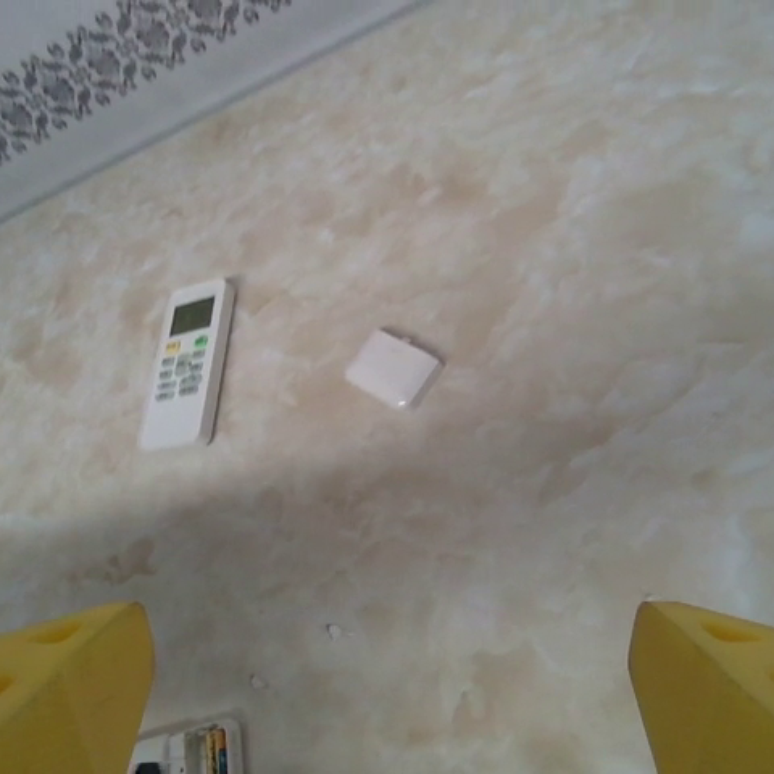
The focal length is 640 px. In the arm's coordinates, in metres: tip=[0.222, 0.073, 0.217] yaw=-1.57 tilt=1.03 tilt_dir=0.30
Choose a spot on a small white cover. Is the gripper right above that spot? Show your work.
Small white cover: at (391, 368)
Where the gripper would land: (610, 701)
Gap right in the image ≈ -0.093 m
Gap up in the image ≈ 0.178 m
Image right, in the arm's axes = (cos(yaw), sin(yaw)) = (cos(-1.57), sin(-1.57)) = (0.001, -1.000)
Image up, in the arm's axes = (-sin(yaw), cos(yaw)) = (1.000, 0.001)
Move = gap right × image right + gap up × image up = -0.093 × (0.001, -1.000) + 0.178 × (1.000, 0.001) = (0.178, 0.093) m
Goal = tip + move = (0.222, 0.073) + (0.178, 0.093) = (0.400, 0.166) m
Length of the move = √(0.178² + 0.093²) = 0.201 m
Lined up (within 0.02 m)? 0.201 ≥ 0.02, so no
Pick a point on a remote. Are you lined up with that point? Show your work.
Remote: at (189, 363)
Where the gripper would land: (610, 701)
Gap right in the image ≈ -0.243 m
Gap up in the image ≈ 0.217 m
Image right, in the arm's axes = (cos(yaw), sin(yaw)) = (cos(-1.57), sin(-1.57)) = (0.001, -1.000)
Image up, in the arm's axes = (-sin(yaw), cos(yaw)) = (1.000, 0.001)
Move = gap right × image right + gap up × image up = -0.243 × (0.001, -1.000) + 0.217 × (1.000, 0.001) = (0.217, 0.243) m
Goal = tip + move = (0.222, 0.073) + (0.217, 0.243) = (0.439, 0.316) m
Length of the move = √(0.217² + 0.243²) = 0.326 m
Lined up (within 0.02 m)? 0.326 ≥ 0.02, so no
